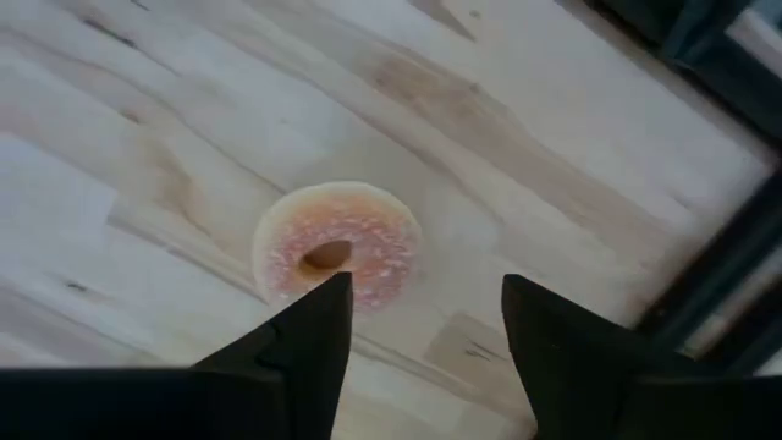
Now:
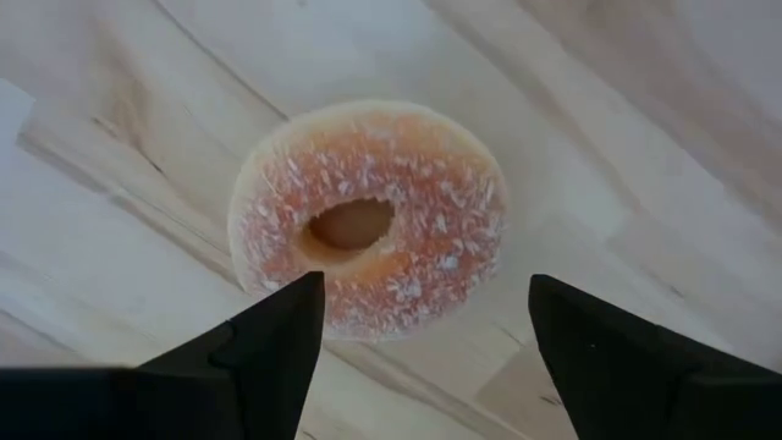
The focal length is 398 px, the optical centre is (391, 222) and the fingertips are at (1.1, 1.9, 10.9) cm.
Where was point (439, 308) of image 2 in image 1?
[385, 300]
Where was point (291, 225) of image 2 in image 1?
[292, 261]
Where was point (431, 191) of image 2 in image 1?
[370, 235]
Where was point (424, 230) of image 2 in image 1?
[369, 256]
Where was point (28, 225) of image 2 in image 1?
[114, 272]
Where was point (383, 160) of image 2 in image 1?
[341, 220]
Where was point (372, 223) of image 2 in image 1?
[338, 253]
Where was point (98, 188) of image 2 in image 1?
[160, 244]
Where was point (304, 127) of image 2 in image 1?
[295, 203]
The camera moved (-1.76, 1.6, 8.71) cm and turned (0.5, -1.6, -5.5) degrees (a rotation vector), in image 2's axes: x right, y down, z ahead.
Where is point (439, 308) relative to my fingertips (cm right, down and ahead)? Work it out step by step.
Same point in image 1: (385, 300)
Lens distortion: small
Without the rotation = (385, 300) rotated by (-0.5, 1.6, 5.5) degrees = (388, 303)
Shift in x = 388 − 439 = -51 px
Pixels from centre = 388 − 391 = -3 px
Depth = (focal length × move right − pixels from centre × move ahead) / shift = (398 × (-1.76) − (-3) × 8.71) / (-51) = (-700.48 − (-26.13)) / (-51) = -674.35 / (-51) = 13.2 cm
Right of the camera = (x − centre x) × depth / focal length = (439 − 391) × 13.2 / 398 = 1.6 cm
Down from the camera = (y − centre y) × depth / focal length = (308 − 222) × 13.2 / 398 = 2.9 cm
Offset = (right, down, depth) − fingertips = (1.6, 2.9, 13.2) − (1.1, 1.9, 10.9) = (0.5, 1.0, 2.3) cm
Between the fingers? no
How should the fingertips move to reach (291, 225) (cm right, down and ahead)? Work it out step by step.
Same point in image 1: (292, 261)
Lens distortion: small
Without the rotation = (292, 261) rotated by (-0.5, 1.6, 5.5) degrees = (300, 255)
Shift in y = 255 − 225 = 30 px
Pixels from centre = 255 − 222 = 33 px
Depth = (focal length × move down − pixels from centre × move ahead) / shift = (398 × 1.6 − 33 × 8.71) / 30 = (636.8 − 287.43) / 30 = 349.37 / 30 = 11.6 cm
Right of the camera = (x − centre x) × depth / focal length = (291 − 391) × 11.6 / 398 = -2.9 cm
Down from the camera = (y − centre y) × depth / focal length = (225 − 222) × 11.6 / 398 = 0.1 cm
Offset = (right, down, depth) − fingertips = (-2.9, 0.1, 11.6) − (1.1, 1.9, 10.9) = (-4.0, -1.8, 0.7) cm
Between the fingers? maybe
